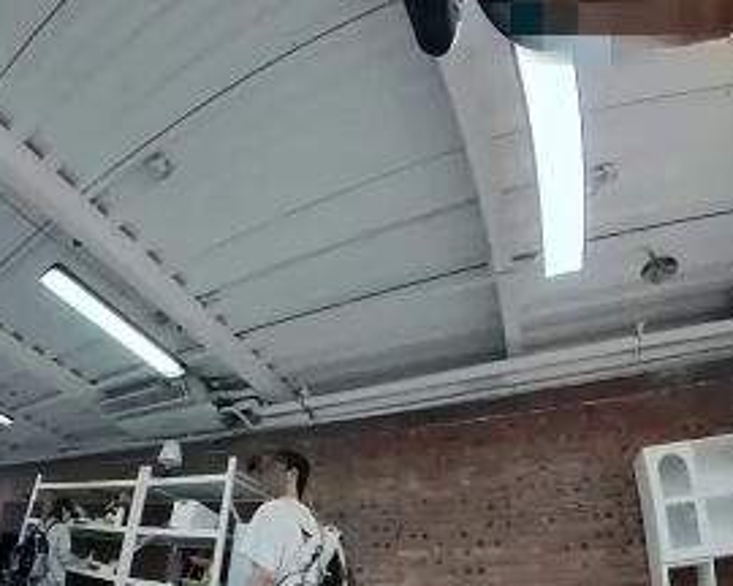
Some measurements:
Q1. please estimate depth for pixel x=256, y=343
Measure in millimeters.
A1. roughly 3257 millimeters

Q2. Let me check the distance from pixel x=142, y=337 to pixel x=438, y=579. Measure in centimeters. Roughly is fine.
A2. roughly 262 centimeters

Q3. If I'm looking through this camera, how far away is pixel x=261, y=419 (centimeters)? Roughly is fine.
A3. roughly 342 centimeters

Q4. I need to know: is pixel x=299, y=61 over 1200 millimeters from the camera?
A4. yes

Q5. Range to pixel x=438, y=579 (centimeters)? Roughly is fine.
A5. roughly 240 centimeters

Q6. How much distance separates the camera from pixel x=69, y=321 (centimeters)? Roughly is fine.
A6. roughly 289 centimeters

